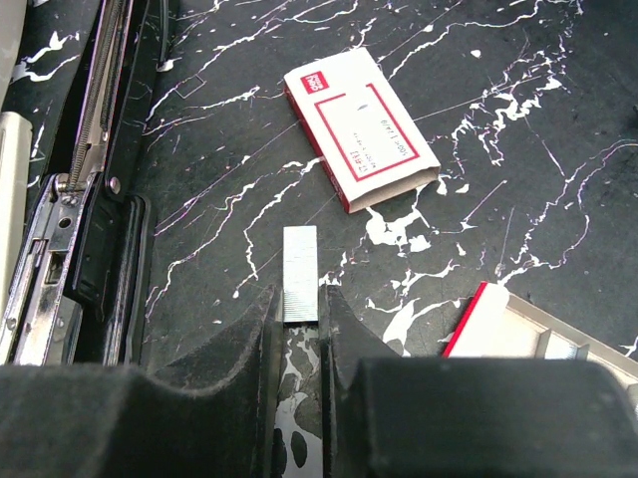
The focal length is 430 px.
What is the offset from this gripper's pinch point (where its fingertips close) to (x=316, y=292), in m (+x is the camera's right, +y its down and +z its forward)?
(0.006, -0.001, 0.002)

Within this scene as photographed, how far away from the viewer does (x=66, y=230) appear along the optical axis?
0.140 meters

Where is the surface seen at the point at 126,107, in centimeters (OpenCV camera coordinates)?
(-7.3, -5.0, 16.5)

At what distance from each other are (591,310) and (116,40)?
0.684 ft

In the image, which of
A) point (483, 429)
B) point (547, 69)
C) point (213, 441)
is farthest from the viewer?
point (547, 69)

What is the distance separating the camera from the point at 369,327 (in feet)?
0.490

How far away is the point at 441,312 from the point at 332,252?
4.4 centimetres

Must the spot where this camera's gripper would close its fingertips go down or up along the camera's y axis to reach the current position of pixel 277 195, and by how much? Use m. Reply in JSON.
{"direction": "up", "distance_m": 0.036}

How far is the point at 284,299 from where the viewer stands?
0.493 ft

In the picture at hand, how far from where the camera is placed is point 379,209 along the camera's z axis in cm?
16.9

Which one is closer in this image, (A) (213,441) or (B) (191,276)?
(A) (213,441)

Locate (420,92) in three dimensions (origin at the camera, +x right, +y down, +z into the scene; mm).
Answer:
(45, -66, 193)

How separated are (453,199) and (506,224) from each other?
2.2 centimetres

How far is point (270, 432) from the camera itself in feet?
0.338

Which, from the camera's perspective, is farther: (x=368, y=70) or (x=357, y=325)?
(x=368, y=70)

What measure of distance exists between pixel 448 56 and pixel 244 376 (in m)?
0.184

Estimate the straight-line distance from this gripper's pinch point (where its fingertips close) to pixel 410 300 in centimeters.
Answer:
3.9

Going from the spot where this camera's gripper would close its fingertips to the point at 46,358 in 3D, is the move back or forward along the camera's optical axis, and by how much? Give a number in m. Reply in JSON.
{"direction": "back", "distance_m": 0.026}

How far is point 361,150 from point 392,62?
0.062 meters

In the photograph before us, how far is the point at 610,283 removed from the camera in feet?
0.498

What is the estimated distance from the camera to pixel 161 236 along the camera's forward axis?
168 millimetres

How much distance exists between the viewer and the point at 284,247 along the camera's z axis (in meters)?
0.157

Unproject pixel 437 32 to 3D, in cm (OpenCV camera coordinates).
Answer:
(5.7, -10.0, 20.8)

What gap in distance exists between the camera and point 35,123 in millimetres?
196

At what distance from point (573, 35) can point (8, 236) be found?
261 millimetres

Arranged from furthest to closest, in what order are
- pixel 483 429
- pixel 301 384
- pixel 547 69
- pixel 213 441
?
pixel 547 69 > pixel 301 384 > pixel 213 441 > pixel 483 429

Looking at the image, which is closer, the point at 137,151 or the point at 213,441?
the point at 213,441
